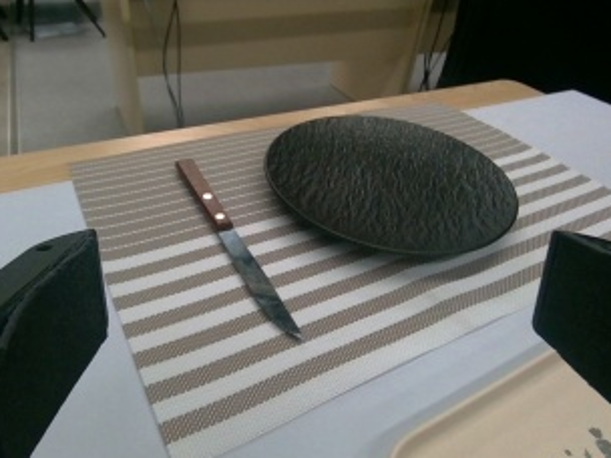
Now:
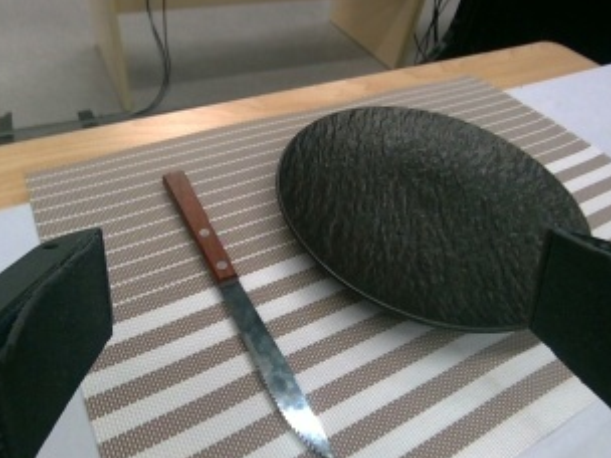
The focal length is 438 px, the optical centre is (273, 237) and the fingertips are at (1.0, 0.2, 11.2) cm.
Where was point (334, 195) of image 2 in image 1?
[311, 174]
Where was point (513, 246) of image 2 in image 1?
[456, 209]
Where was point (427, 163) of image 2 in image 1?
[389, 155]
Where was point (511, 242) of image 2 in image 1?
[455, 206]
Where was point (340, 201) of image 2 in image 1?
[316, 178]
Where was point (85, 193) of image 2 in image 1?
[114, 175]
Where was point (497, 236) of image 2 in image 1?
[443, 202]
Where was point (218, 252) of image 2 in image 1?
[218, 208]
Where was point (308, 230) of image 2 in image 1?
[288, 192]
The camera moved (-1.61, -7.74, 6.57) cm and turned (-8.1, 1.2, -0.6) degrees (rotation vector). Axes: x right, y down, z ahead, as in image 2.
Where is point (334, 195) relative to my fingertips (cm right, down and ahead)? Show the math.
Match in image 1: (311, 174)
Lens distortion: small
Corrected for the turn = (311, 174) rotated by (8.1, -1.2, 0.6) degrees = (304, 110)
Parallax in y = 110 - 195 = -85 px
Pixels from centre = 110 - 237 = -127 px
Depth = (focal length * move down - pixels from centre * move ahead) / parallax = (438 * (-7.74) - (-127) * 6.57) / (-85) = (-3390.12 - (-834.39)) / (-85) = -2555.73 / (-85) = 30.1 cm
Right of the camera = (x - centre x) * depth / focal length = (334 - 273) * 30.1 / 438 = 4.2 cm
Down from the camera = (y - centre y) * depth / focal length = (195 - 237) * 30.1 / 438 = -2.9 cm
From the fingertips = (right, down, depth) - fingertips = (4.2, -2.9, 30.1) - (1.0, 0.2, 11.2) = (3.2, -3.1, 18.9) cm
Would closing now pinch that exact spot? no
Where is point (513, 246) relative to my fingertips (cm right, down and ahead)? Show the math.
Match in image 1: (456, 209)
Lens distortion: small
Corrected for the turn = (456, 209) rotated by (8.1, -1.2, 0.6) degrees = (449, 148)
Parallax in y = 148 - 246 = -98 px
Pixels from centre = 148 - 237 = -89 px
Depth = (focal length * move down - pixels from centre * move ahead) / parallax = (438 * (-7.74) - (-89) * 6.57) / (-98) = (-3390.12 - (-584.73)) / (-98) = -2805.39 / (-98) = 28.6 cm
Right of the camera = (x - centre x) * depth / focal length = (513 - 273) * 28.6 / 438 = 15.7 cm
Down from the camera = (y - centre y) * depth / focal length = (246 - 237) * 28.6 / 438 = 0.6 cm
From the fingertips = (right, down, depth) - fingertips = (15.7, 0.6, 28.6) - (1.0, 0.2, 11.2) = (14.7, 0.4, 17.4) cm
Would closing now pinch that exact spot? no
